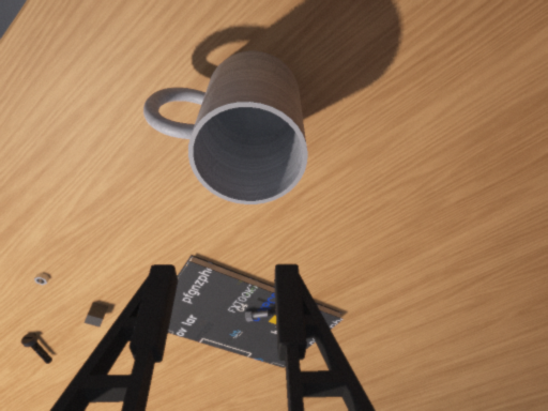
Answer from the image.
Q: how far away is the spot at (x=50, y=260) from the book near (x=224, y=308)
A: 20.8cm
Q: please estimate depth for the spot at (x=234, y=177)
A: 27.8cm
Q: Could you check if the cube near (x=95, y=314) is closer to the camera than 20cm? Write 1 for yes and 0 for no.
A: 0
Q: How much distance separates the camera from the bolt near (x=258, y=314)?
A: 46.6cm
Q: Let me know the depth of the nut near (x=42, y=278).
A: 44.1cm
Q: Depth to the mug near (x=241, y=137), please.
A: 32.5cm
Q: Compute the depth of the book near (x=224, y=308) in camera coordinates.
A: 47.3cm
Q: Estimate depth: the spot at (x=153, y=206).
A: 38.2cm
